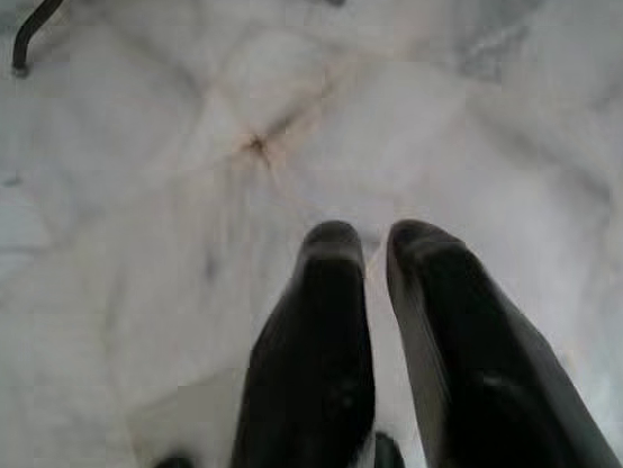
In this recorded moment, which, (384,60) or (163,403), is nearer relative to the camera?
(163,403)

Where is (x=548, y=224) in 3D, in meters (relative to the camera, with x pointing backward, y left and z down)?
(-0.624, -0.330, -0.014)

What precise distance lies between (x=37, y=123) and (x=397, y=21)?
678mm

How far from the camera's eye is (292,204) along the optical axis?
0.696 meters

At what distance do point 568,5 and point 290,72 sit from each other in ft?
1.564

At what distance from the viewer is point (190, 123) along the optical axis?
2.584 feet

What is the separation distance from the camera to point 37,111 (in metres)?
0.850

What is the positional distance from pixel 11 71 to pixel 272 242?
0.634m

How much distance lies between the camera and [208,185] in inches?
29.33

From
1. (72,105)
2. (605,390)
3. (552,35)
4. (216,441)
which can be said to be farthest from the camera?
(72,105)

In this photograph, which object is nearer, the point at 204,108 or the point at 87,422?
the point at 87,422

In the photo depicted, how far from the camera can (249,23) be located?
806 mm

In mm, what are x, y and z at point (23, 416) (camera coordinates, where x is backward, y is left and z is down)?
(-709, 436, 276)

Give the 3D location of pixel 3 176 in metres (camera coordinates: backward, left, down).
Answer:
(-0.845, 0.565, -0.107)

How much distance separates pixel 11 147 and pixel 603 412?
1.034 meters

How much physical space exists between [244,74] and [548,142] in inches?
19.78

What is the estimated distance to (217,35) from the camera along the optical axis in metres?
0.811

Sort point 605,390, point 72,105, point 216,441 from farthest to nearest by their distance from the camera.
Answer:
1. point 72,105
2. point 216,441
3. point 605,390

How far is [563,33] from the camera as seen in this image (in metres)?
0.717

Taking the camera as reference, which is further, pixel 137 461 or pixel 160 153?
pixel 160 153

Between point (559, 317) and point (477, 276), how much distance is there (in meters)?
0.618

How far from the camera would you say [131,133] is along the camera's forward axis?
81.0cm

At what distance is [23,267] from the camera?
2.653ft
